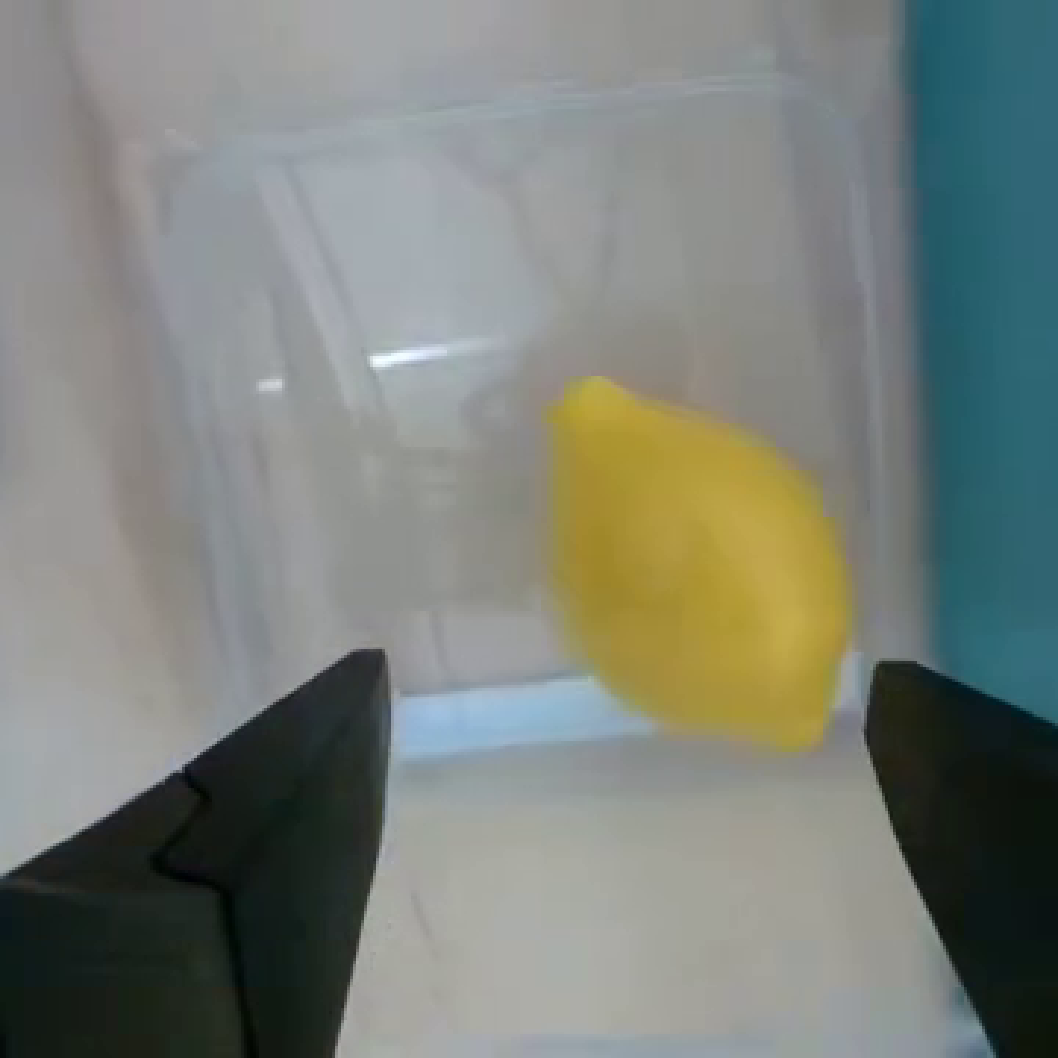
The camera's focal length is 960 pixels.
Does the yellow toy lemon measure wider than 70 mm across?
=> No.
